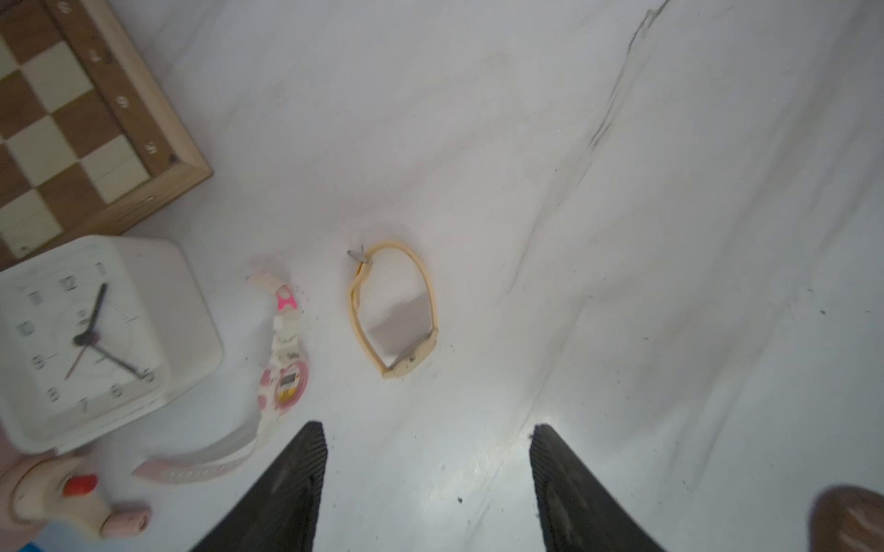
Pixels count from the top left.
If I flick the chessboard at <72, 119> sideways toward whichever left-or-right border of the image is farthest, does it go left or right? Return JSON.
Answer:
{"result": "right"}
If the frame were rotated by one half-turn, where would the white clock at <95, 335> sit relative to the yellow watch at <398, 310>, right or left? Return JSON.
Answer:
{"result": "right"}
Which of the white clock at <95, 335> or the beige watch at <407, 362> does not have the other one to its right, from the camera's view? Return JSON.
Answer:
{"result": "the beige watch"}
